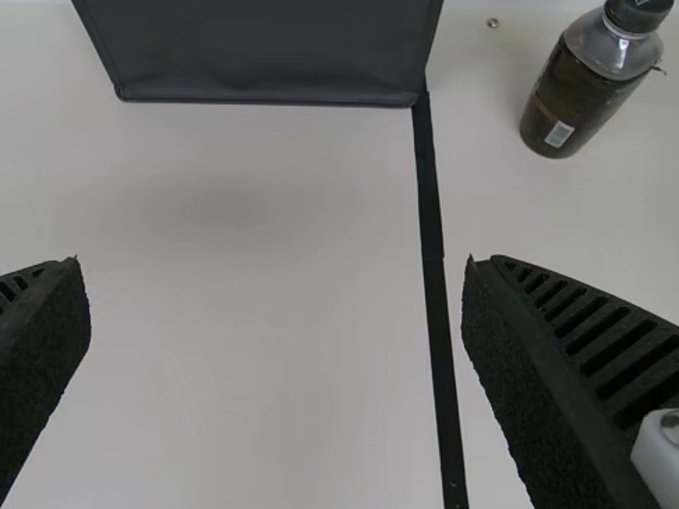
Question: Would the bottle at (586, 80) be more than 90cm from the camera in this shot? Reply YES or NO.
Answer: NO

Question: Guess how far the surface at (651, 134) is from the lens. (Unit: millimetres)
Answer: The depth is 537mm.

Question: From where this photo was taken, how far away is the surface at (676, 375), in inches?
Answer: Its depth is about 3.0in.

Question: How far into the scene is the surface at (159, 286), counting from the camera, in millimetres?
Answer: Approximately 452mm.

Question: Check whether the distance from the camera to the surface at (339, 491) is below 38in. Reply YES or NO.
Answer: YES

